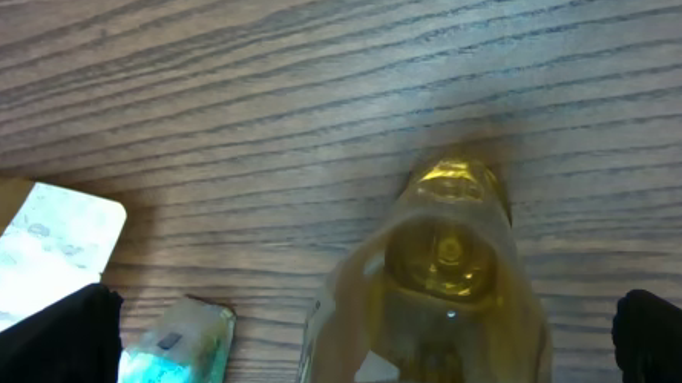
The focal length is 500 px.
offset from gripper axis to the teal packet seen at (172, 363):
left by 2.9in; down by 3.0in
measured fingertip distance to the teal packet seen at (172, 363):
4.7in
